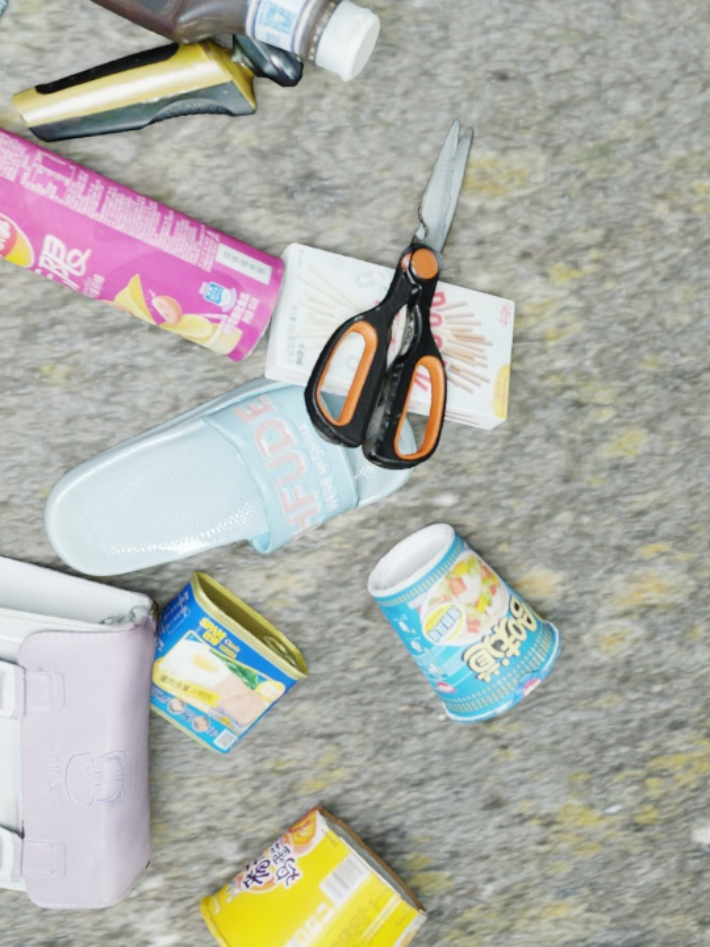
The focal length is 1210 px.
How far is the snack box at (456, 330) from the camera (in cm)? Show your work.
Edge pixels: (273, 314), (510, 369)
True size parallel to the image plane ≈ 15.4 cm
Size in pixels = √((510 - 273)² + (369 - 314)²) = 243 px
Distance = focal length × true size / size in pixels = 1210 × 15.4 / 243 = 76.7 cm
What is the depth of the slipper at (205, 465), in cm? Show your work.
Edge pixels: (46, 530), (408, 472)
True size parallel to the image plane ≈ 23.4 cm
Size in pixels = √((408 - 46)² + (530 - 472)²) = 367 px
Distance = focal length × true size / size in pixels = 1210 × 23.4 / 367 = 77.1 cm
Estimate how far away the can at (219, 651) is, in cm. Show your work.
Edge pixels: (161, 613), (272, 706)
True size parallel to the image plane ≈ 9.8 cm
Size in pixels = √((272 - 161)² + (706 - 613)²) = 145 px
Distance = focal length × true size / size in pixels = 1210 × 9.8 / 145 = 81.8 cm
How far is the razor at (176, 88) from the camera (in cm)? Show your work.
Edge pixels: (13, 105), (303, 64)
True size parallel to the image plane ≈ 16.9 cm
Size in pixels = √((303 - 13)² + (105 - 64)²) = 293 px
Distance = focal length × true size / size in pixels = 1210 × 16.9 / 293 = 69.8 cm
